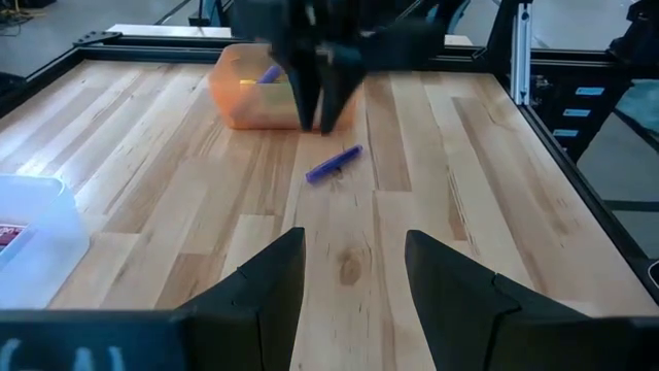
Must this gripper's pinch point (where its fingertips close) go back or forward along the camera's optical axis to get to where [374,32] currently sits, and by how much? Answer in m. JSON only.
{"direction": "forward", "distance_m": 0.128}

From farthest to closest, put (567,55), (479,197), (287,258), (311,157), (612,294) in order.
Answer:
(567,55), (311,157), (479,197), (612,294), (287,258)

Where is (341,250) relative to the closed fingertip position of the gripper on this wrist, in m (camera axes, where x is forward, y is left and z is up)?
(0.194, 0.001, -0.037)

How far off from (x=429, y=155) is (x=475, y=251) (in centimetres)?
14.5

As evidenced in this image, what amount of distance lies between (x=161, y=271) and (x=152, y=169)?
5.77 inches

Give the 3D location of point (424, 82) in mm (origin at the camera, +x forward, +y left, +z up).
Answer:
(555, -155, 176)

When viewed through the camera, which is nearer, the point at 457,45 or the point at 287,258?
the point at 287,258

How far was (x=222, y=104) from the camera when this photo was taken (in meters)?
0.414

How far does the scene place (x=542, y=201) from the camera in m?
0.355

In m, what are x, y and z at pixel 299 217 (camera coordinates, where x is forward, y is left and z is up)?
(0.331, 0.032, -0.029)

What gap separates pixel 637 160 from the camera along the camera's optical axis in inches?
76.57

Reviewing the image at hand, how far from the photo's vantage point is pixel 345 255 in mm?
300

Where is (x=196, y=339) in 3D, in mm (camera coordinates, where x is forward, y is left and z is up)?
(35, 14, -16)

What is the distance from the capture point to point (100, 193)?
351 millimetres

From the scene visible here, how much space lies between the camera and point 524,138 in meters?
0.441

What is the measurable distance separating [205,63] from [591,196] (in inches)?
23.79

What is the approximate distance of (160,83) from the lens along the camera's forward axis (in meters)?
0.534

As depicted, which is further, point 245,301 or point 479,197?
point 479,197

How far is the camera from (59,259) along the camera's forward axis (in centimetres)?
26.4

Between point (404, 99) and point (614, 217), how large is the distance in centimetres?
29.9

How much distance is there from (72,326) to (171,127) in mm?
460

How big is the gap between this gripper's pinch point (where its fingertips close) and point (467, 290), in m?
0.044

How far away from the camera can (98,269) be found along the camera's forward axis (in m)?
0.284

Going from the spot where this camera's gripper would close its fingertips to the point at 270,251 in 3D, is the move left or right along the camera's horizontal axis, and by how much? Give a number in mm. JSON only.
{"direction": "left", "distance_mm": 26}

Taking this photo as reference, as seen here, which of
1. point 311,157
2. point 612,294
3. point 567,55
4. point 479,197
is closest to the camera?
point 612,294

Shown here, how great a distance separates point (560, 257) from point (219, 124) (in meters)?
0.419

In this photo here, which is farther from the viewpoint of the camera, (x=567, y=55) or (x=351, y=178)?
(x=567, y=55)
